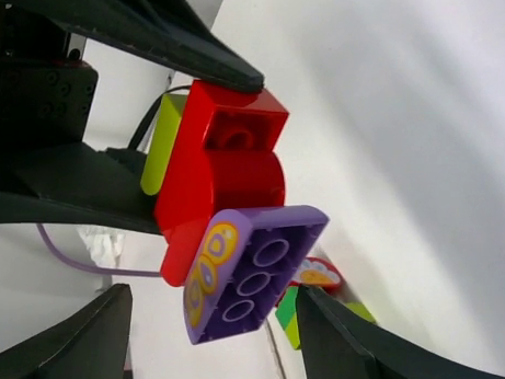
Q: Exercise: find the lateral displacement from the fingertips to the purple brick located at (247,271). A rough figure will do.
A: right 1 cm
